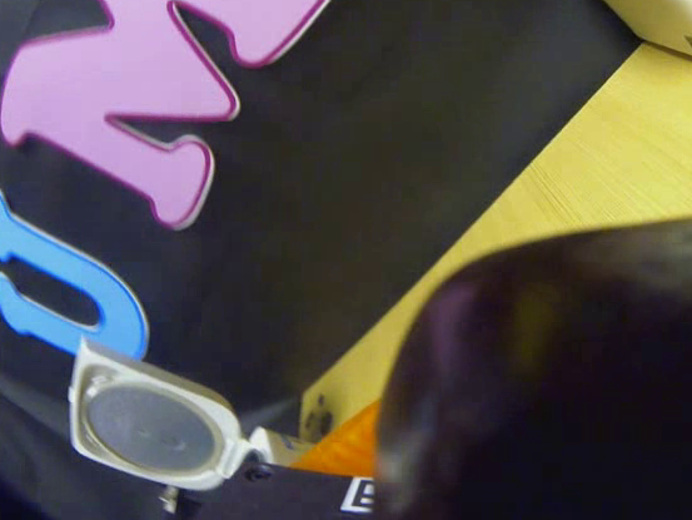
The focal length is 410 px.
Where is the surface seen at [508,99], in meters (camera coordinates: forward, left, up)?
(0.382, -0.175, 0.202)

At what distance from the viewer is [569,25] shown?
0.314 m

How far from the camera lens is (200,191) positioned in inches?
15.93

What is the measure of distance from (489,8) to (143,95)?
1.172ft

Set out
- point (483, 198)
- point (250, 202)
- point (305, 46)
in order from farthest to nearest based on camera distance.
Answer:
point (483, 198), point (250, 202), point (305, 46)

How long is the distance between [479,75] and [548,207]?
18.6 centimetres

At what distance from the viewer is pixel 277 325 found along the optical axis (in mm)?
598

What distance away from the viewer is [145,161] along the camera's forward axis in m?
0.369

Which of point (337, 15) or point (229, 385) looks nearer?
point (337, 15)

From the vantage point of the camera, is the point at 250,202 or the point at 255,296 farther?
the point at 255,296

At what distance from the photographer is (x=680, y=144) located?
25.2 cm

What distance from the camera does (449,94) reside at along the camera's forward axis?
0.371 meters

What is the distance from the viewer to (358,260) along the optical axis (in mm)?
528

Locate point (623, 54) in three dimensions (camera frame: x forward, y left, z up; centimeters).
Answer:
(33.9, -32.9, 28.6)

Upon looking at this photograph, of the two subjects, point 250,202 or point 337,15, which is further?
point 250,202

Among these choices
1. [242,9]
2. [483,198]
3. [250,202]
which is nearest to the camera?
[242,9]

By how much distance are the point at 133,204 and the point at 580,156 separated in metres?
0.513

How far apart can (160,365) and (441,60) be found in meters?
0.649

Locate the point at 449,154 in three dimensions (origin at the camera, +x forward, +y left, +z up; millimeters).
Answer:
(428, -116, 136)

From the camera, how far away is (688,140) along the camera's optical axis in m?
0.243

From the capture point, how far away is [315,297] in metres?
0.568

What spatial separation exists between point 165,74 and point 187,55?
0.094 feet

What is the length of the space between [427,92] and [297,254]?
0.880 ft
